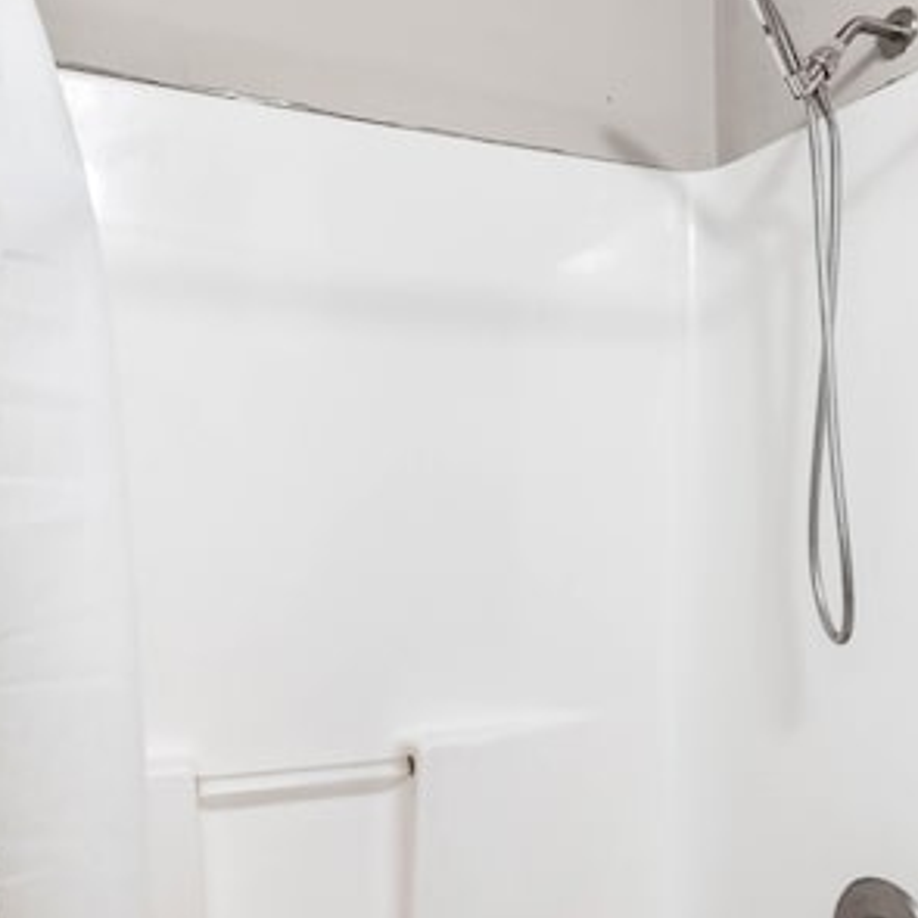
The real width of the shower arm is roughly 0.06 m.
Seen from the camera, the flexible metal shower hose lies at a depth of 1.56 m.
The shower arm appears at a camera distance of 1.52 m.
